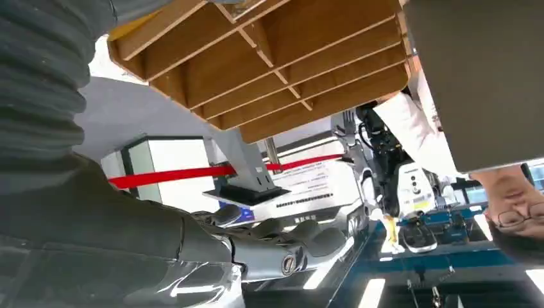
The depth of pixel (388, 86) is twenty-seven centimetres.
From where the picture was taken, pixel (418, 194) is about one hundred ninety-two centimetres away.
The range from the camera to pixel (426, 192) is one hundred ninety-two centimetres.
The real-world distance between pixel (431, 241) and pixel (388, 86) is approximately two hundred ten centimetres.
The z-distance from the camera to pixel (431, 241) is one hundred ninety-seven centimetres.
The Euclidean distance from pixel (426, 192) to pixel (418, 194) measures six centimetres.
